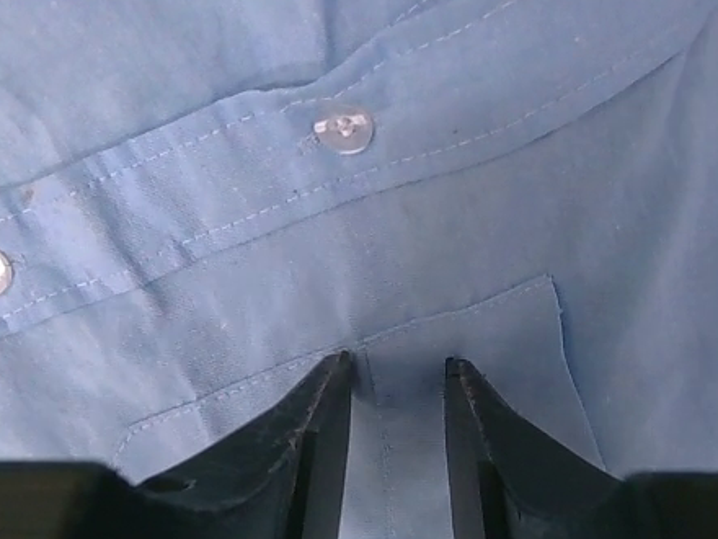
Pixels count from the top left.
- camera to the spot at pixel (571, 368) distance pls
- approx. 14 cm
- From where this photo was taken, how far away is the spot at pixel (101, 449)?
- approx. 16 cm
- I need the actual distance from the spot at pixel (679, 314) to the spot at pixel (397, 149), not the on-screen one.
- approx. 7 cm
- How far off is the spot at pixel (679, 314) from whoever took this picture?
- approx. 14 cm
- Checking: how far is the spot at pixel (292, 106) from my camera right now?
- approx. 13 cm
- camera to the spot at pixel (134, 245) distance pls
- approx. 14 cm
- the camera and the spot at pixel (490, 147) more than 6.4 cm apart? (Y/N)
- Y
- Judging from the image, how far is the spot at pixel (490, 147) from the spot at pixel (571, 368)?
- approx. 5 cm
